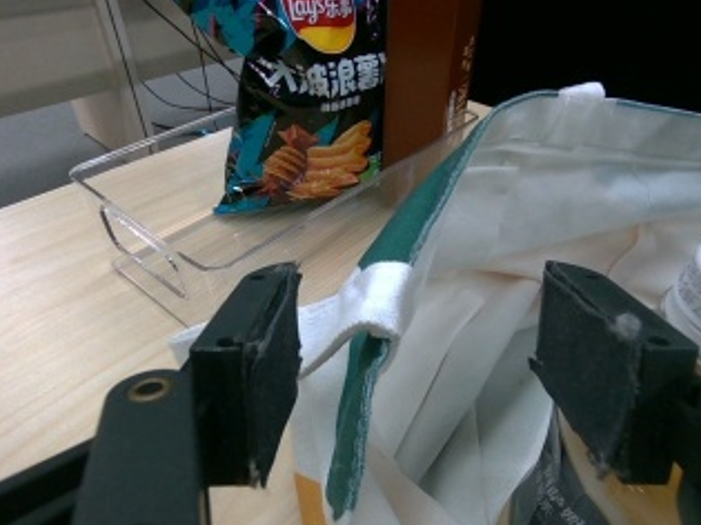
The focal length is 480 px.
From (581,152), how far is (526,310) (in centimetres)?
10.7

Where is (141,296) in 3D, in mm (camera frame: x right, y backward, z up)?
(-139, -331, -23)

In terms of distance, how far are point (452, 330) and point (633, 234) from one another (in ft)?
0.42

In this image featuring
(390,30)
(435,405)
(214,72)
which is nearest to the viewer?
(435,405)

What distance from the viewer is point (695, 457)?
63 mm

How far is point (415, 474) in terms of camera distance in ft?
0.75

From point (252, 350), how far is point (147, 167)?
437 mm

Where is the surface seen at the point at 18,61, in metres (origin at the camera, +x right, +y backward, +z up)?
(-0.854, -1.297, 0.520)

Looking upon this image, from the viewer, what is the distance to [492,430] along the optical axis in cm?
24.6

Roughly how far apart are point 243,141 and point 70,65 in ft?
4.33

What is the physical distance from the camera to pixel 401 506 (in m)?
0.19

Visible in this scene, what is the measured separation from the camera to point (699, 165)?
0.26 metres

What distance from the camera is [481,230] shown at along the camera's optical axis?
259 millimetres

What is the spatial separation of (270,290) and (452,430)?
0.19 m

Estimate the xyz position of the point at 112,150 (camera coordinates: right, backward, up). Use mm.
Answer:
(-873, -1829, 413)

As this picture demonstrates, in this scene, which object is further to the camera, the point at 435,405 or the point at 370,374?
the point at 435,405

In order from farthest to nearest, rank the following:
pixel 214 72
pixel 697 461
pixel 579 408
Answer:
pixel 214 72 → pixel 579 408 → pixel 697 461

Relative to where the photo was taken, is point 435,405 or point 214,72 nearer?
point 435,405

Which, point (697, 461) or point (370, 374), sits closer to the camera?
point (697, 461)

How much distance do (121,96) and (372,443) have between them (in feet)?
5.24

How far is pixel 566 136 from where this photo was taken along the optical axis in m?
0.23

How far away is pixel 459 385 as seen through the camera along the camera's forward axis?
0.26 metres

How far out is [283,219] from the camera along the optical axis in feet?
1.31
